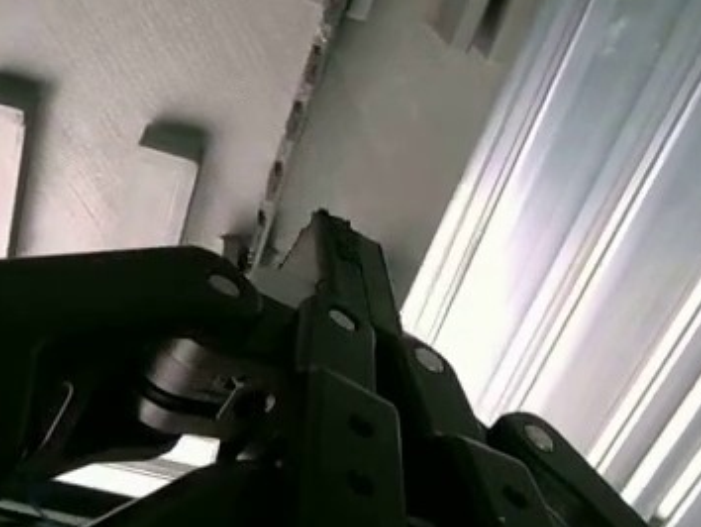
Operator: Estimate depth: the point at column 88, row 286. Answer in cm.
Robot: Approx. 9.9 centimetres
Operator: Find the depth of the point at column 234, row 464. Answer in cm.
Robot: Approx. 9.0 centimetres
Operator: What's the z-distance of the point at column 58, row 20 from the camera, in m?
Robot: Approx. 0.204 metres
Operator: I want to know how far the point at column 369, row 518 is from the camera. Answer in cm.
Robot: Approx. 8.1 centimetres
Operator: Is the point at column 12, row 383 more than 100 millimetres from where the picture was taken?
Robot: No
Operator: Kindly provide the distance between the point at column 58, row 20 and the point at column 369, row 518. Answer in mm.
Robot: Approx. 171 millimetres
